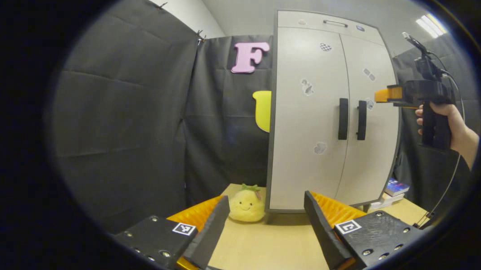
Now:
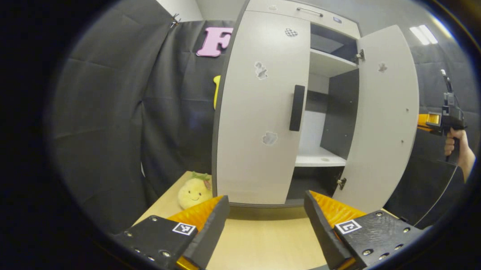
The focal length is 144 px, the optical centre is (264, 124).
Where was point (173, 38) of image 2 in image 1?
[204, 55]
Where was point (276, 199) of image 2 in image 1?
hidden
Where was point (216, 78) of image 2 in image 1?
[255, 94]
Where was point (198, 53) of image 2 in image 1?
[232, 70]
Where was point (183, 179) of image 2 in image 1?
[230, 191]
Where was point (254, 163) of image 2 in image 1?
[307, 172]
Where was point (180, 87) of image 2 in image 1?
[221, 103]
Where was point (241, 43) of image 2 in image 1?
[282, 61]
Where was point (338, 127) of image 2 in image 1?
hidden
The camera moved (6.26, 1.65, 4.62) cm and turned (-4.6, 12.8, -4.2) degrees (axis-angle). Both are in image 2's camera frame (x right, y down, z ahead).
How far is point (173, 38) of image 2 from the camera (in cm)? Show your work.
Match in image 1: (204, 55)
Lens distortion: too large to triangulate
Estimated depth ≈ 74.5 cm
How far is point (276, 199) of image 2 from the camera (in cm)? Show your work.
Match in image 1: hidden, so can't triangulate
Estimated depth ≈ 49.6 cm
